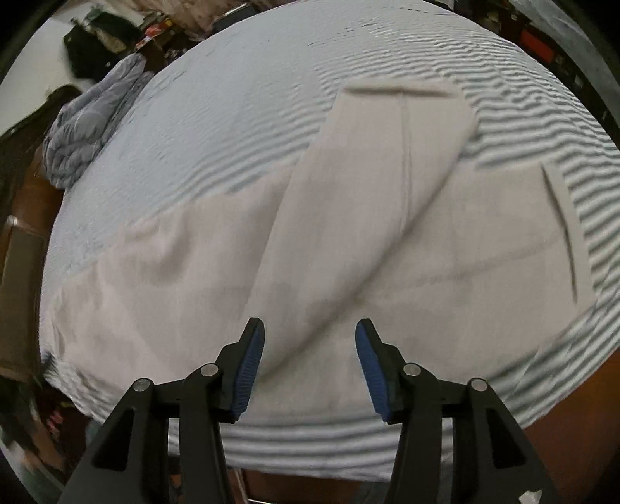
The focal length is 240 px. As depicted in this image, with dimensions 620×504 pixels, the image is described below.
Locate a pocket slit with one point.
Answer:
(566, 223)

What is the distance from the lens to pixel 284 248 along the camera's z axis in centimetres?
21.1

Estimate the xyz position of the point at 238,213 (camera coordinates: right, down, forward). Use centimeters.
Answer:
(-7.6, -5.6, 25.0)

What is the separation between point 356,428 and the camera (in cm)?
16.8

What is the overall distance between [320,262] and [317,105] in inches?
9.04

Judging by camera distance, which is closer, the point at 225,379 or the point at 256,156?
the point at 225,379

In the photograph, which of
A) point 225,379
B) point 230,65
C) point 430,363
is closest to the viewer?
point 225,379

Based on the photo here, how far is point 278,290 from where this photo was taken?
20.2cm

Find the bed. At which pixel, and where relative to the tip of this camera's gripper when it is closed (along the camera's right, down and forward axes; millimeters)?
(226, 110), offset (-147, -312, 215)

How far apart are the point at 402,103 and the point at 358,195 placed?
0.16 m

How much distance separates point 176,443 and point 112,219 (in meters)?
0.45

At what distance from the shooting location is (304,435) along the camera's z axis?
0.18 meters

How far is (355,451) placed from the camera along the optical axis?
0.16 meters

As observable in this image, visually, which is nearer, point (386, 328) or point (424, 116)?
point (386, 328)

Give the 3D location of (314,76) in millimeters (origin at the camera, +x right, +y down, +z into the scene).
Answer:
(11, -310, 305)

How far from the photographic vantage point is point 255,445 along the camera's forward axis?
0.19m

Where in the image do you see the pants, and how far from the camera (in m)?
(348, 240), 0.198 m

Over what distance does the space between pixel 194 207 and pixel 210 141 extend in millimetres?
129

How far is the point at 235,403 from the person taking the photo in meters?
0.07

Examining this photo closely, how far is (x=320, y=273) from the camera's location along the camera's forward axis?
0.645 feet
